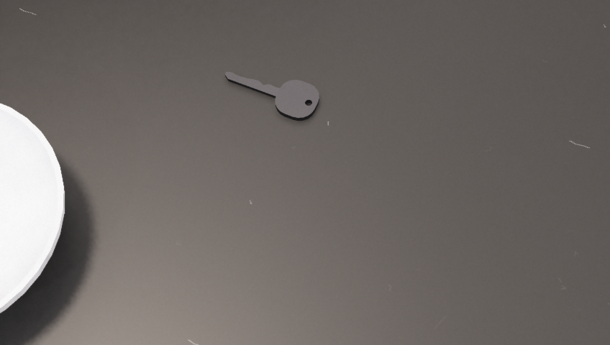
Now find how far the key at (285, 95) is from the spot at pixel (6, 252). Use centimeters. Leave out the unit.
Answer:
17.4
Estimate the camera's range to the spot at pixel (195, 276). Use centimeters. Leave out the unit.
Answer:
51.1
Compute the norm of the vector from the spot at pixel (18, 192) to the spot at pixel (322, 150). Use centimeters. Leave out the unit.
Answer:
16.7
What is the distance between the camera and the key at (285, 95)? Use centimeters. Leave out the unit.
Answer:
55.4
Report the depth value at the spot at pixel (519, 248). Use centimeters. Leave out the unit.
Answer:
51.5
